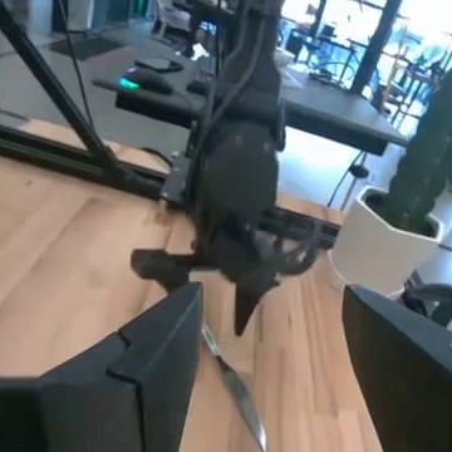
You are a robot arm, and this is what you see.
Where's the thin knife @ 236,387 relative to the claw, left or right?
left
The thin knife @ 236,387 relative to the end effector axis, up/down, as seen from the wrist camera?
down 24.5cm
How far ahead of your fingertips is the thin knife @ 236,387, counting only the way the gripper faces?
about 23.8cm
